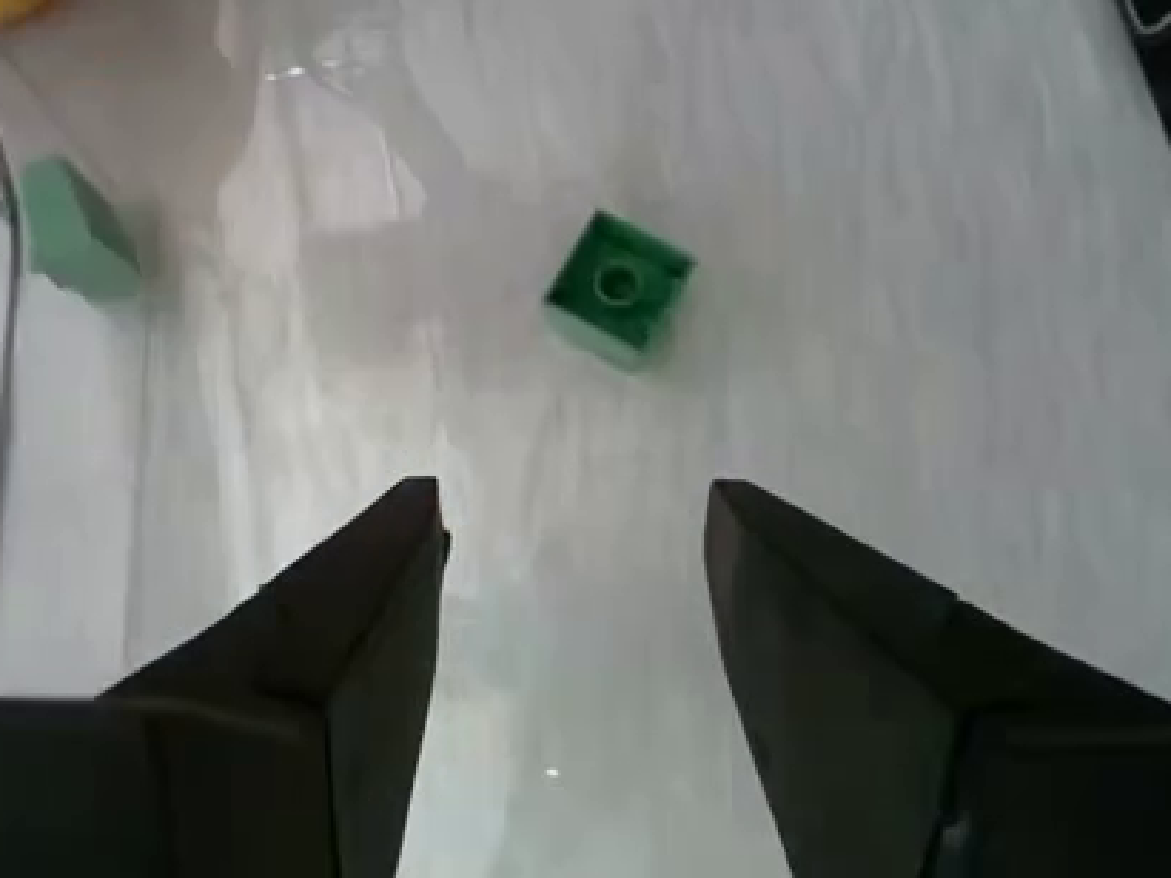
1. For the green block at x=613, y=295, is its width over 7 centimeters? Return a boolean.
False
